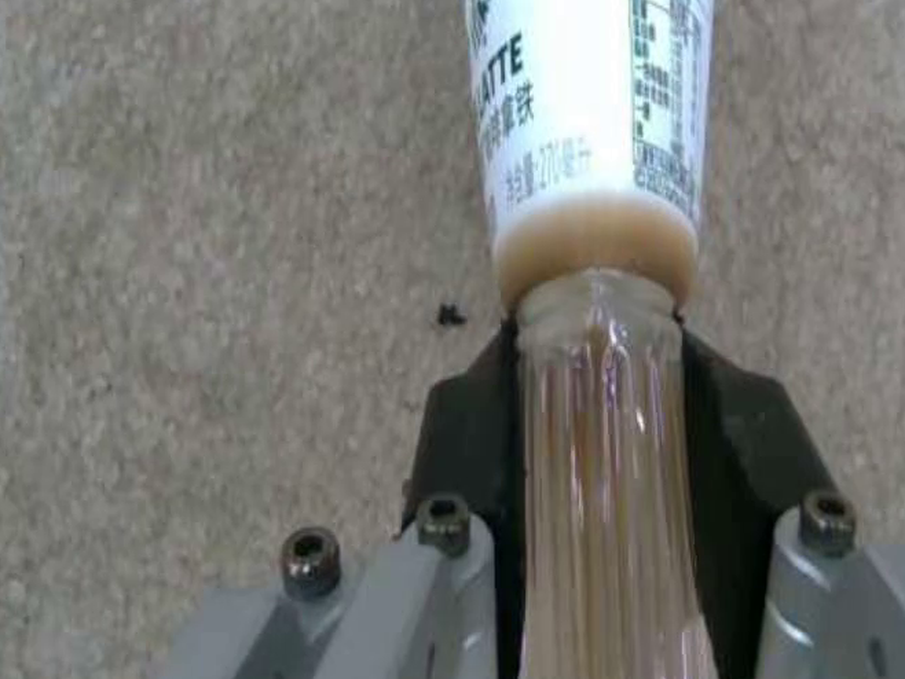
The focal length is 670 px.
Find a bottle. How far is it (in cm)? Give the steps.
Position in the image: (589, 92)
Edges: (472, 96), (707, 96)
Size in the image = 707 - 472 = 235 px
True size ≈ 4.4 cm
Depth = focal length · true size / size in the image = 670 · 4.4 / 235 = 12.5 cm
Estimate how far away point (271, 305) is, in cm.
16.0
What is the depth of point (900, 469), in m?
0.164
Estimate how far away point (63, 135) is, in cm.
16.1
